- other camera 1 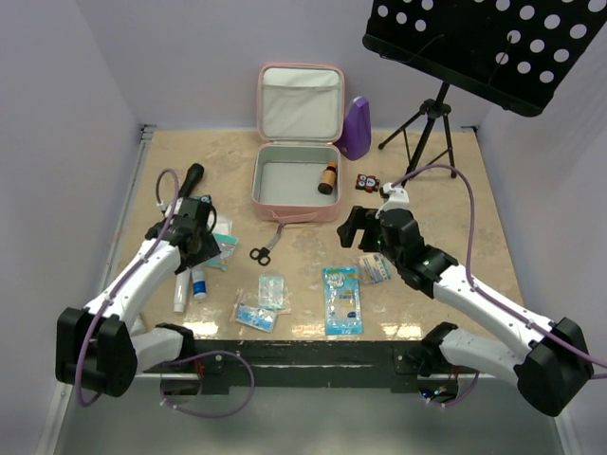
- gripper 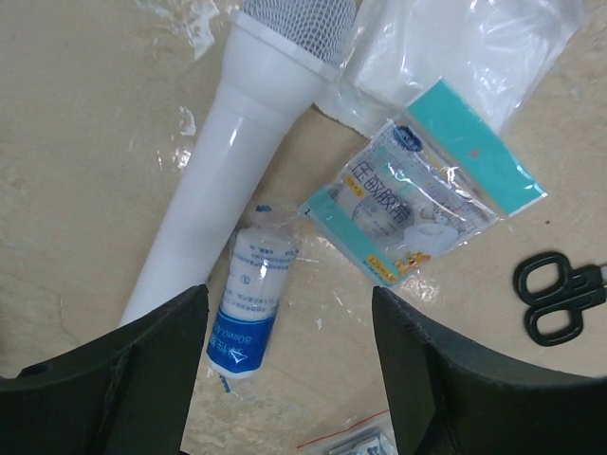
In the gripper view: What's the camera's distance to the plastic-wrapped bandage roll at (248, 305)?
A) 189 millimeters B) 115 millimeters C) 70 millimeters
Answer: A)
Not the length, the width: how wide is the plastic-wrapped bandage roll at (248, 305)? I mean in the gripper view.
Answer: 30 millimeters
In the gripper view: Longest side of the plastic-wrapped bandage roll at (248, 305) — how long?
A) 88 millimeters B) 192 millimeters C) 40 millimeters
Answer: A)
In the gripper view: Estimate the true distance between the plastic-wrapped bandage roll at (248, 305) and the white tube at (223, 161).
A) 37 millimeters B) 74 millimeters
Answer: B)
